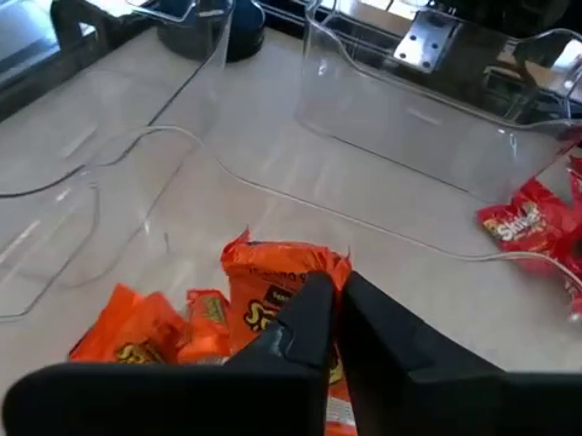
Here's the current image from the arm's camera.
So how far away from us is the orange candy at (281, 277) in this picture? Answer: I'd say 11.2 cm.
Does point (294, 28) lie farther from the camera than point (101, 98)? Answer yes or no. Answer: yes
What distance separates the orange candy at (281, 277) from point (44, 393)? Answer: Looks like 8.0 cm.
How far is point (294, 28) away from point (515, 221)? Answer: ~35.7 cm
